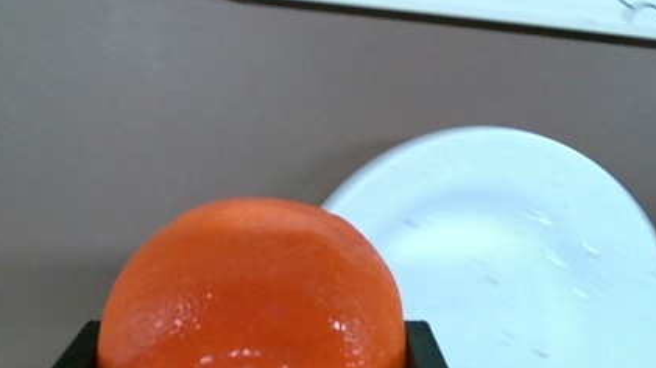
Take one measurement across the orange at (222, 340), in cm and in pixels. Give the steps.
Physical size ~ 6.8 cm
Endpoints: (98, 340), (404, 340)
Size in the image = 404 - 98 = 306 px
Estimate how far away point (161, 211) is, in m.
0.30
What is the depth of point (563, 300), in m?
0.33
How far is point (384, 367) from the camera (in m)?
0.13
